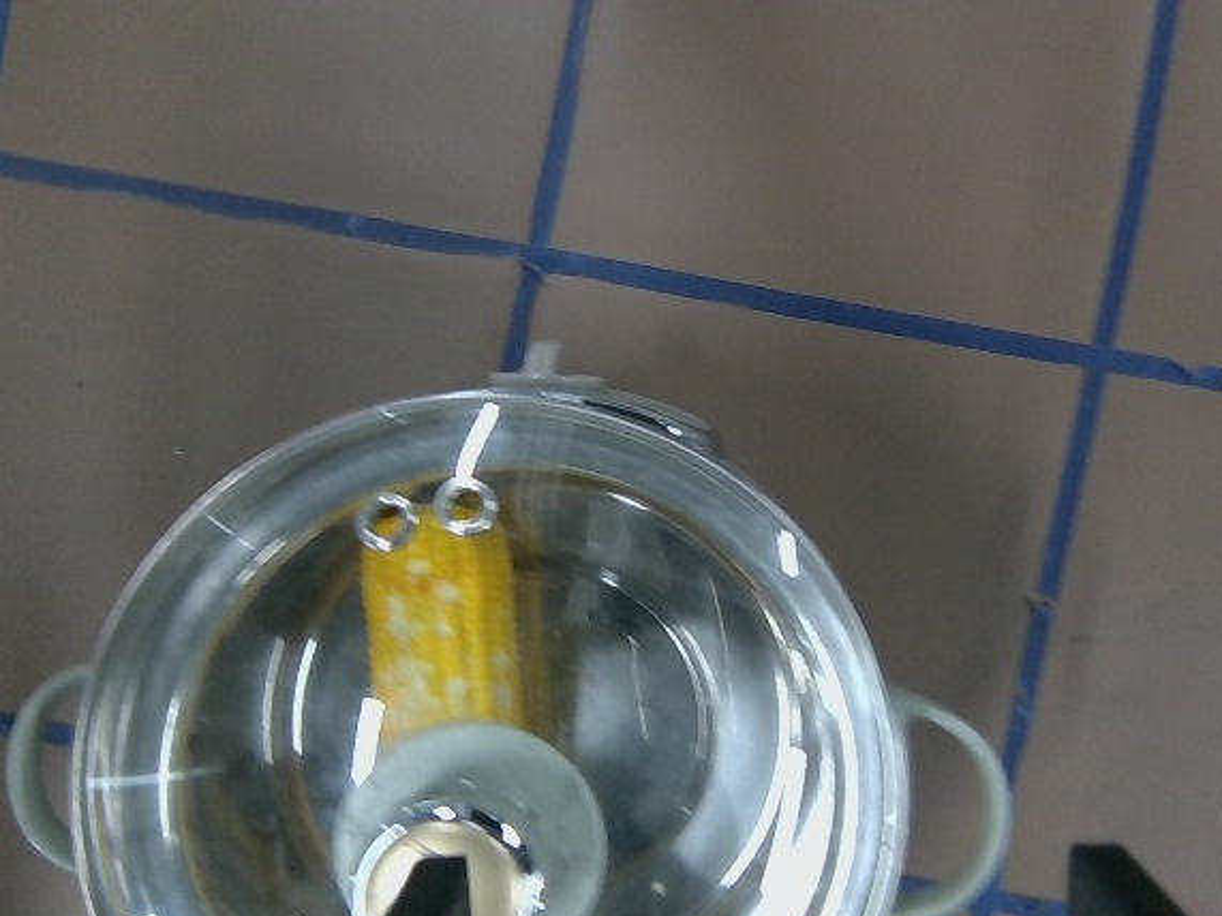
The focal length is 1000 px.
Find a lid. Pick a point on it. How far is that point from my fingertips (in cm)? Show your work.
Where the fingertips would meet: pixel (762, 872), depth ≈ 16.0 cm
Lid: pixel (497, 626), depth ≈ 34.2 cm
Ahead = object depth − fingertip depth = 34.2 − 16.0 = 18.2 cm
Right of the fingertips ≈ -7.8 cm
Down from the fingertips ≈ -1.9 cm
Distance = √(ahead² + right² + down²) = √(18.2² + (-7.8)² + (-1.9)²) = 19.9 cm
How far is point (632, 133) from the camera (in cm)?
42.1
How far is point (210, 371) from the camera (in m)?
0.429
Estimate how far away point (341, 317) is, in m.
0.427
